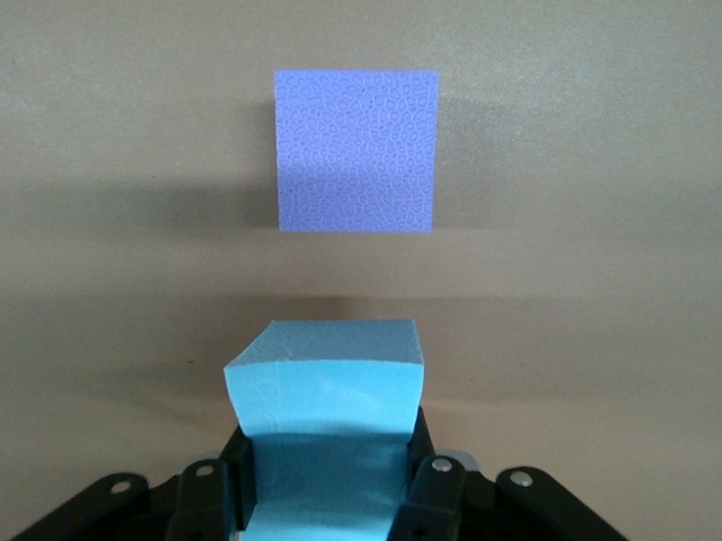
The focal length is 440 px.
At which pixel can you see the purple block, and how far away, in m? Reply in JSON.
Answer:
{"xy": [357, 149], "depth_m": 0.158}

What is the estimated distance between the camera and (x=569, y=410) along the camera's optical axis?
26.1cm

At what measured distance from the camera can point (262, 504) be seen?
0.444 ft

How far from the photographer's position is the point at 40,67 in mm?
213

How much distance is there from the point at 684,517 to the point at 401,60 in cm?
33.2

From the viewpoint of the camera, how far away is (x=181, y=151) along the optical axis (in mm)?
224

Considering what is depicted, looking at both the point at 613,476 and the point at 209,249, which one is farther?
the point at 613,476

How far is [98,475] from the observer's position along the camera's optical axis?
28.0 centimetres

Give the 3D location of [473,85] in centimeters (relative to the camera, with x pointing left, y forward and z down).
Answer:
(-5.4, 21.3, -9.2)

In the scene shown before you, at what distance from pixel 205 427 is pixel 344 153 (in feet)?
0.654

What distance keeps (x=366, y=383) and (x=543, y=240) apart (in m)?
0.151

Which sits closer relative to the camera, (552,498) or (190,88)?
(552,498)

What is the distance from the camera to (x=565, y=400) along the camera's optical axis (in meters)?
0.259

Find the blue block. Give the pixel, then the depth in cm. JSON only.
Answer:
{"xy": [325, 434], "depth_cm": 13.1}

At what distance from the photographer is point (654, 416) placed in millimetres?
261

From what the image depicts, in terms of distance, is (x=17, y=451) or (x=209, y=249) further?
(x=17, y=451)

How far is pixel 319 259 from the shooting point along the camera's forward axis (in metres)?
0.238

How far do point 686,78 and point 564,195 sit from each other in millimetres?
77

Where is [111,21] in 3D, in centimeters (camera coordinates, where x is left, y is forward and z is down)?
(12.1, 20.7, -12.0)
